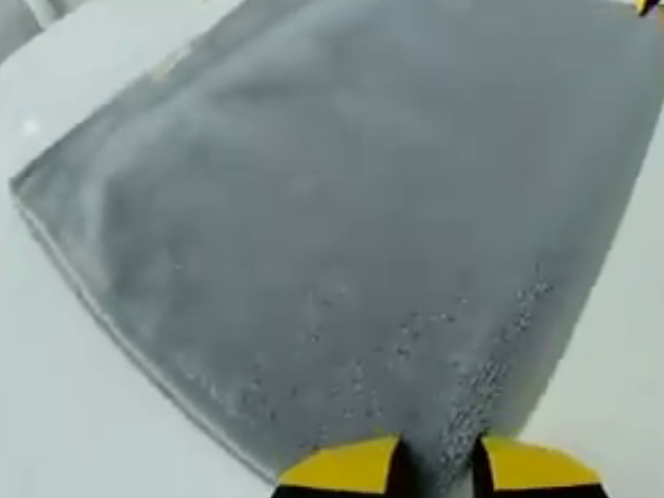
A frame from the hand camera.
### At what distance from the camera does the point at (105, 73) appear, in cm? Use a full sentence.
The point at (105, 73) is at a depth of 42.4 cm.

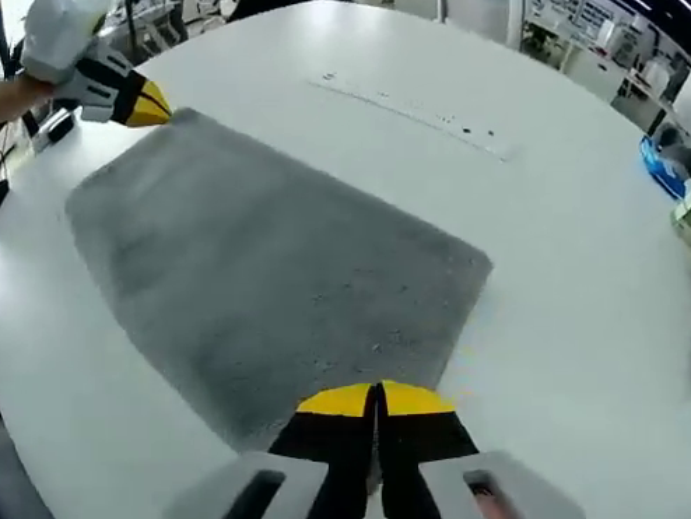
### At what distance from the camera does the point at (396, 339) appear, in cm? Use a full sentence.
The point at (396, 339) is at a depth of 15.3 cm.

